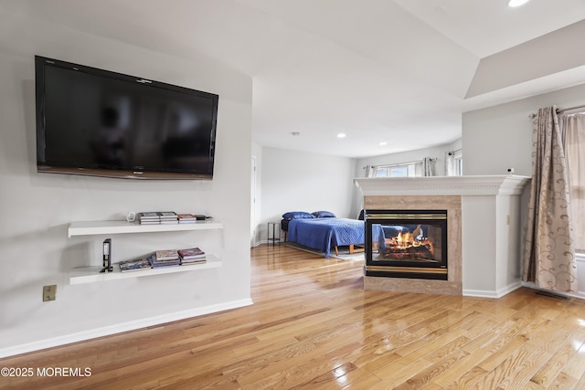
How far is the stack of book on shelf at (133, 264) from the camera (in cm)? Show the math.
Opposite edges: (119, 266), (150, 263)
True size ≈ 24.0 cm
Size in pixels = √((150 - 119)² + (266 - 263)²) = 31 px
Focal length ≈ 270 px
Depth = focal length · true size / size in pixels = 270 · 24.0 / 31 = 209.0 cm
